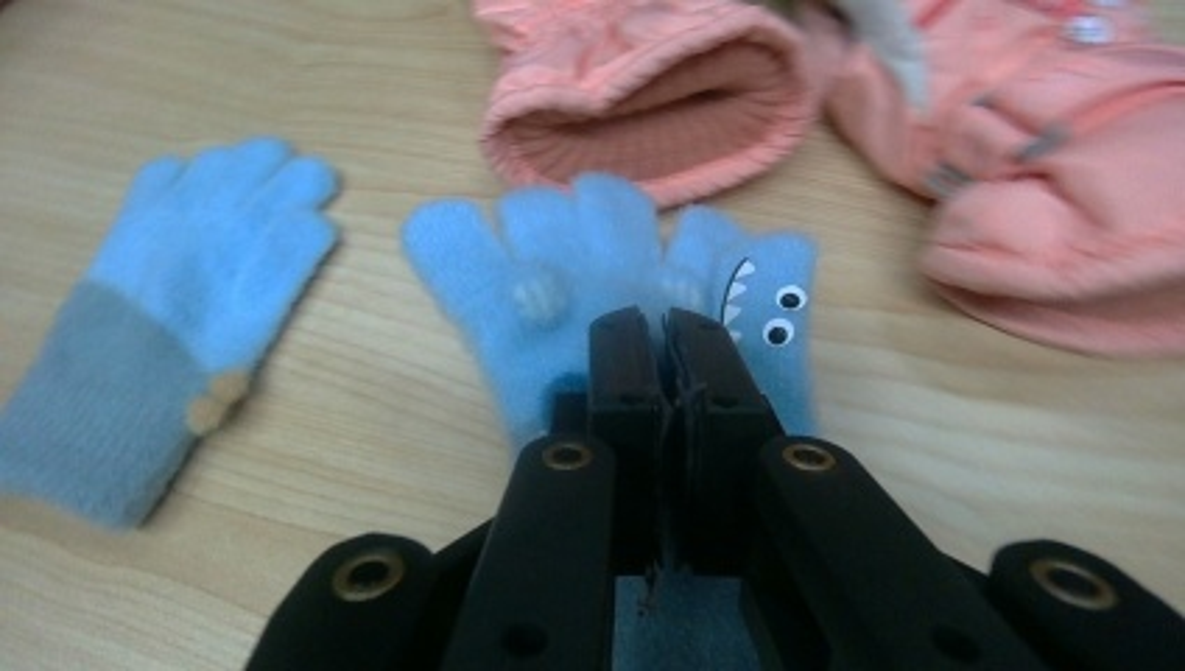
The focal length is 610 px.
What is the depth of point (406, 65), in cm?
24.6
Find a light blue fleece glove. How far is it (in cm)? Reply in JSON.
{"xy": [219, 239], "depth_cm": 19.6}
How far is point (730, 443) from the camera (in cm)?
7.4
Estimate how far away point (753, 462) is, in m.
0.074
